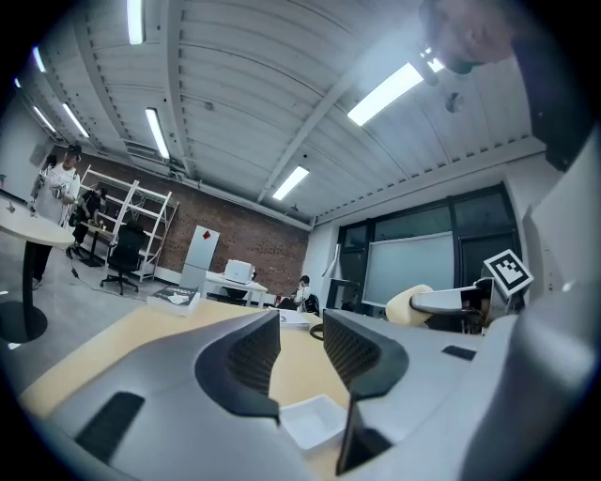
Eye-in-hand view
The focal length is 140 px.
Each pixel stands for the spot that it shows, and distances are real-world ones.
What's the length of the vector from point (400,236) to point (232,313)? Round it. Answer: 3.0m
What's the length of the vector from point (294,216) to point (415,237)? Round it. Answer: 3.4m
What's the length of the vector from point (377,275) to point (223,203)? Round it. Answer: 4.1m
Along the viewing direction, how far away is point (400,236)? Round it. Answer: 2.5m
